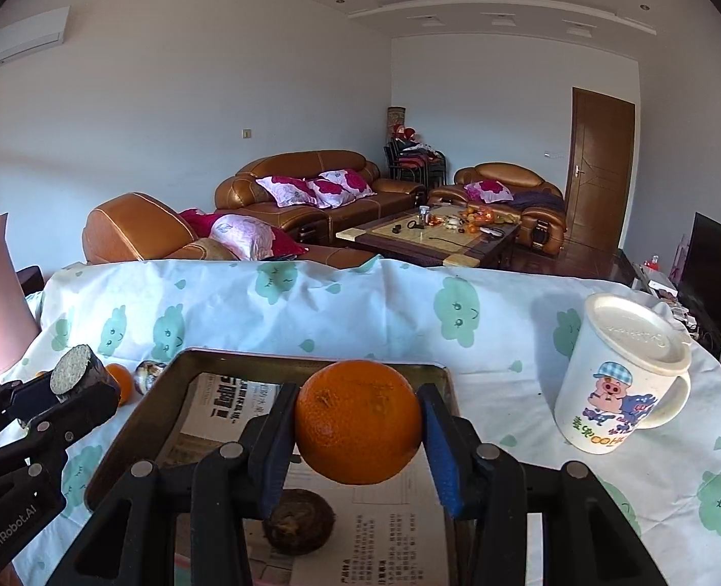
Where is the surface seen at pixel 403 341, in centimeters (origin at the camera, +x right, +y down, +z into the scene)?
(3.8, 4.2, 27.1)

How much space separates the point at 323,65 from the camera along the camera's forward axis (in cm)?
291.1

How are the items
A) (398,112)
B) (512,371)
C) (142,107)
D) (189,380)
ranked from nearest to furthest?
(189,380) → (512,371) → (142,107) → (398,112)

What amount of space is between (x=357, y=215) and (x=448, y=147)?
2.321 metres

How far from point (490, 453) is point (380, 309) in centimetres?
20.9

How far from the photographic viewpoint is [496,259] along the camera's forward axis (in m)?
1.731

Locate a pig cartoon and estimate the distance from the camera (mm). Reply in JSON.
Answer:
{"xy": [618, 377], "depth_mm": 139}

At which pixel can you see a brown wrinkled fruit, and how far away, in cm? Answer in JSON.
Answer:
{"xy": [300, 520], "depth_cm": 12.2}

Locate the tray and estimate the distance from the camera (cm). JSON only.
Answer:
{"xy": [135, 418], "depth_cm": 14.8}

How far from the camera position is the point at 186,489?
0.058m

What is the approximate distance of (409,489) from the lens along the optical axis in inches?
6.37

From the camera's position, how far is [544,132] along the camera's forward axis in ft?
10.307

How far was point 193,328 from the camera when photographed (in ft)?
0.910

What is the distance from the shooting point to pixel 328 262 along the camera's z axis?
1.507m

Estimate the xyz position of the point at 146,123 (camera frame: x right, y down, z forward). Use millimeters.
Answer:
(-1615, -1325, 1711)

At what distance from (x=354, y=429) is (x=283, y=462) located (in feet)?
0.079

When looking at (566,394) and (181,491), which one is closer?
(181,491)

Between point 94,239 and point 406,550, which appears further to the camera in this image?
point 94,239

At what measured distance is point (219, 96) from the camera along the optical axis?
84.02 inches

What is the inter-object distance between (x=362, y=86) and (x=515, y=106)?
203.4 cm
